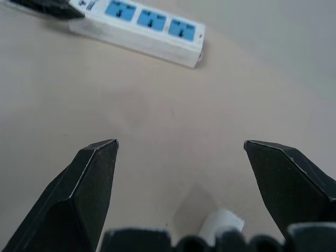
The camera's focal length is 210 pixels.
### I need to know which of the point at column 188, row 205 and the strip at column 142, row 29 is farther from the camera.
the strip at column 142, row 29

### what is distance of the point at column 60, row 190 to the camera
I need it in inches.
around 2.4 inches

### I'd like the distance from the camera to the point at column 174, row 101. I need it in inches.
around 10.4 inches

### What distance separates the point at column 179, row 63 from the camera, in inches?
around 11.6 inches

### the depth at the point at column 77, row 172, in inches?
around 2.6 inches

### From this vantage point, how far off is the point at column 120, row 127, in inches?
around 8.9 inches

